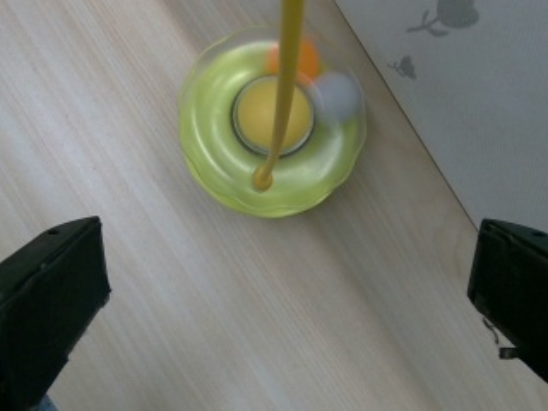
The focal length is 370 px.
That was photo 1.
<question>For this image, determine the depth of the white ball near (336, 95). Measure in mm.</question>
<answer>168</answer>
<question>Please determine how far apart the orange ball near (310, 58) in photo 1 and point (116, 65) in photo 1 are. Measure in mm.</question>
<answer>119</answer>
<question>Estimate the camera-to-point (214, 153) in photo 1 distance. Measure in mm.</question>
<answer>163</answer>
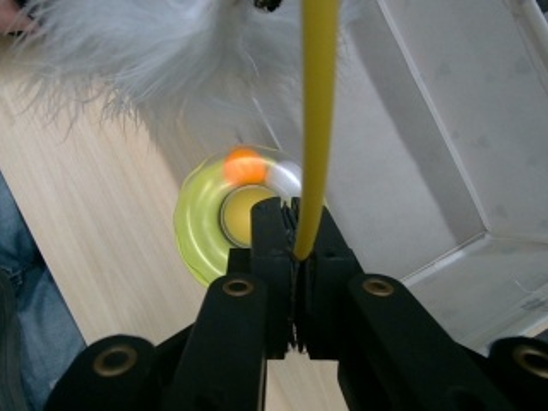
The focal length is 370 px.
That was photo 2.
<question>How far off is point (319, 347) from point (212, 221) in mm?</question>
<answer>99</answer>
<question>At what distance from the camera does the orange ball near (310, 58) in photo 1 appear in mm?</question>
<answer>170</answer>
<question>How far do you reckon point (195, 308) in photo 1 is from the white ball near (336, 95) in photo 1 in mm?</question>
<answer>139</answer>
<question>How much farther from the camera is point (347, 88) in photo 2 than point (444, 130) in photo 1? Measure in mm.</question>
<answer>307</answer>
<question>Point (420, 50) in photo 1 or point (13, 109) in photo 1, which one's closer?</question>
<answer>point (420, 50) in photo 1</answer>
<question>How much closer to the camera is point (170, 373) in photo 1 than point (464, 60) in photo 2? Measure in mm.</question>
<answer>236</answer>
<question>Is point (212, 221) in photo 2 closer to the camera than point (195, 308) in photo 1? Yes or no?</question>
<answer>yes</answer>
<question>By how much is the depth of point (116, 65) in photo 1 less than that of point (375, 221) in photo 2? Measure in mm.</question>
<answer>284</answer>
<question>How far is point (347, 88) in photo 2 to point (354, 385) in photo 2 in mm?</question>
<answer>473</answer>
